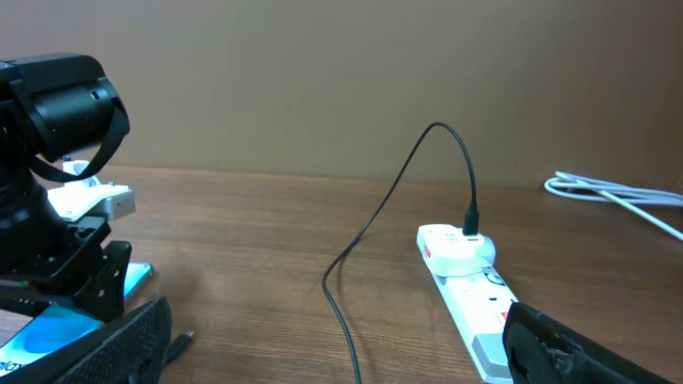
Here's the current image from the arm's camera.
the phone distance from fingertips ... 34cm.
